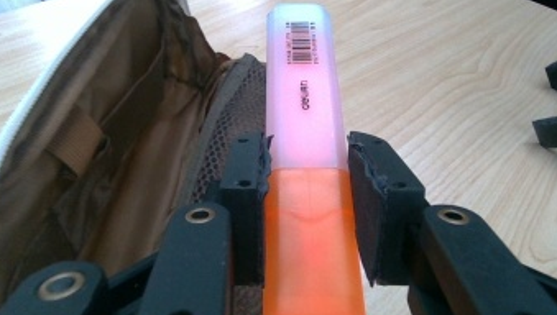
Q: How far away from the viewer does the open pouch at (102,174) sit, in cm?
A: 20.1
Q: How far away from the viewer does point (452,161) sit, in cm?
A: 26.5
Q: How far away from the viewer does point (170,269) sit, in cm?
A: 6.0
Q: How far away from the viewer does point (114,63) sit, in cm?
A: 18.0
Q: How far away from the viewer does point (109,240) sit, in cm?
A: 20.9
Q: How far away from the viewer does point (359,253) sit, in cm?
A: 9.4
